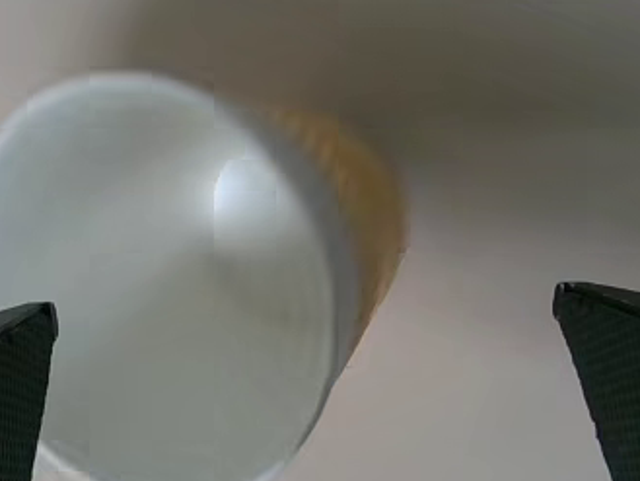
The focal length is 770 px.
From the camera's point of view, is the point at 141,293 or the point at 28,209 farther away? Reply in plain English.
Looks like the point at 141,293.
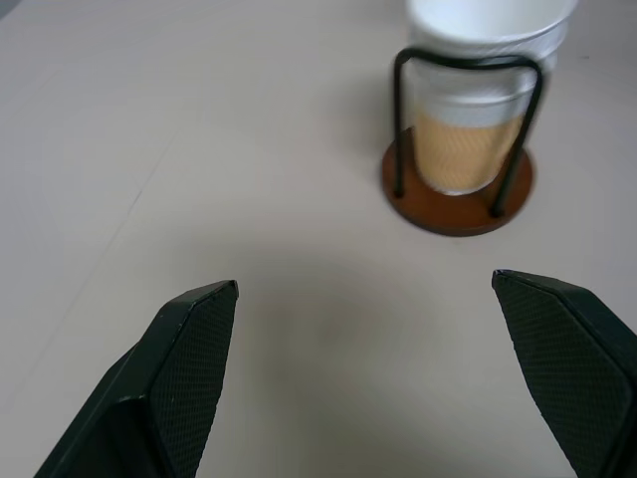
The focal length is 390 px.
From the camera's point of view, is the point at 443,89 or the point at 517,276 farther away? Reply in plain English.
Looks like the point at 443,89.
